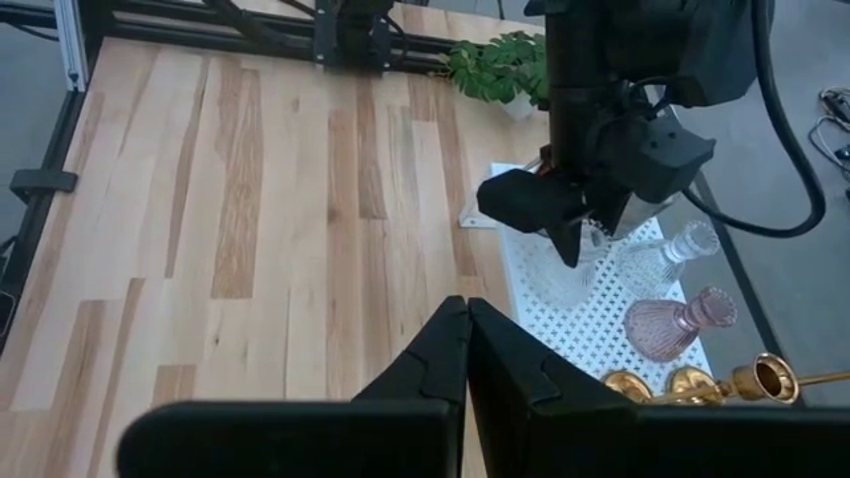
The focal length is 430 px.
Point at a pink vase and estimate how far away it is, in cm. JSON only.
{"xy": [666, 323], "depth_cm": 43.8}
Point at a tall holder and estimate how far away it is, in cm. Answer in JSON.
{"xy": [763, 380], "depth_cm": 29.7}
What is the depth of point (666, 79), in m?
0.266
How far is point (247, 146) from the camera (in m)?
0.620
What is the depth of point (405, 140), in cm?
69.6
